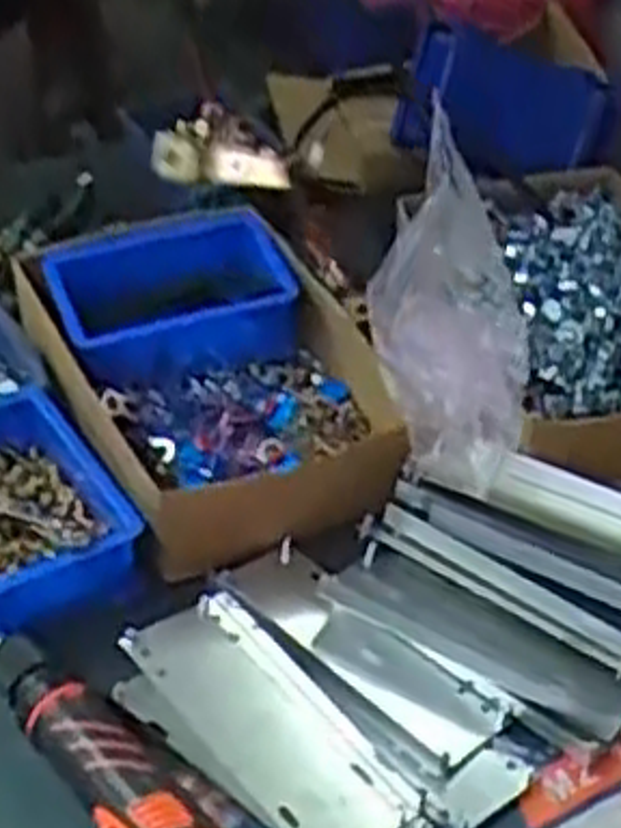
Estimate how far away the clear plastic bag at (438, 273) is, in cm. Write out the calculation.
Endpoints: (435, 98), (481, 496)
Physical size: about 23.7 cm
Size in pixels = sqrt((481 - 435)^2 + (496 - 98)^2) = 401 px
Focal length: about 1330 px
Depth = focal length * physical size / size in pixels = 1330 * 23.7 / 401 = 78.6 cm
